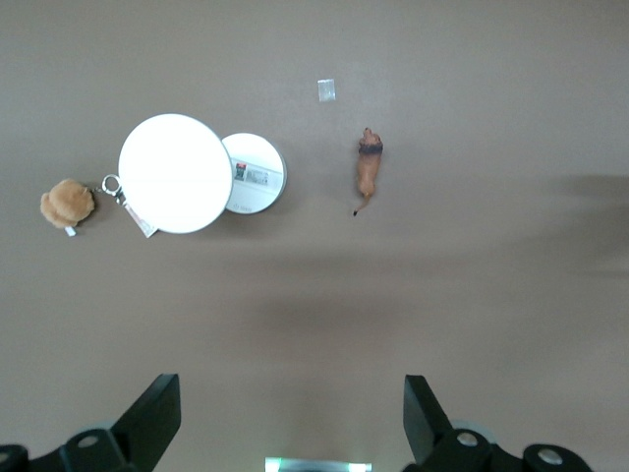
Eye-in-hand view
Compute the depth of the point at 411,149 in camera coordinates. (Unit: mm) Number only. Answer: 581
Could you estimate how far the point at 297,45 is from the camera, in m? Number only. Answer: 0.559
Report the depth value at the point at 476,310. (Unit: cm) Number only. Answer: 62.5
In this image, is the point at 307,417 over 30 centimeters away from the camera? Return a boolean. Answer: True
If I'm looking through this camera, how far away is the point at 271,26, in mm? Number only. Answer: 555
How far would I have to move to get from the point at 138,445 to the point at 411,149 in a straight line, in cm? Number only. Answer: 54.3
